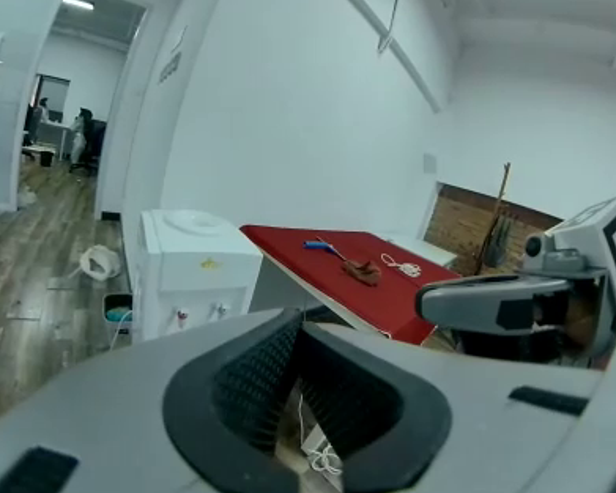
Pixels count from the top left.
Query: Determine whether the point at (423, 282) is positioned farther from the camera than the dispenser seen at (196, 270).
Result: yep
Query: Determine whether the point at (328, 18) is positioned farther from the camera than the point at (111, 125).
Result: nope
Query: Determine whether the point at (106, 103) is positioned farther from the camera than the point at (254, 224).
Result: yep
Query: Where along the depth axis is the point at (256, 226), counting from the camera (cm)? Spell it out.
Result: one hundred thirteen centimetres
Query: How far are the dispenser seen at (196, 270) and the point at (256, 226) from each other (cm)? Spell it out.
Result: sixty-three centimetres
